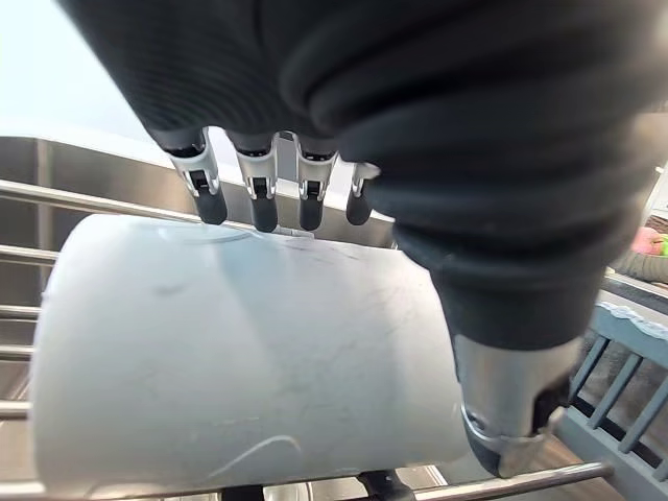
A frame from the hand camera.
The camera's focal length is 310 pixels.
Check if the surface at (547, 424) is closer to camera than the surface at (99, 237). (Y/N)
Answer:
Y.
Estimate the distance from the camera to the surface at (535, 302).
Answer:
Roughly 5.9 cm.
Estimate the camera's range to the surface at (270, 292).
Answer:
Roughly 10.2 cm.
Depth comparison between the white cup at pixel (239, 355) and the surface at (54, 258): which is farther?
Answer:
The surface at (54, 258).
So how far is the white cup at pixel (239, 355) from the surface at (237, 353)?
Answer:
Roughly 0.1 cm.
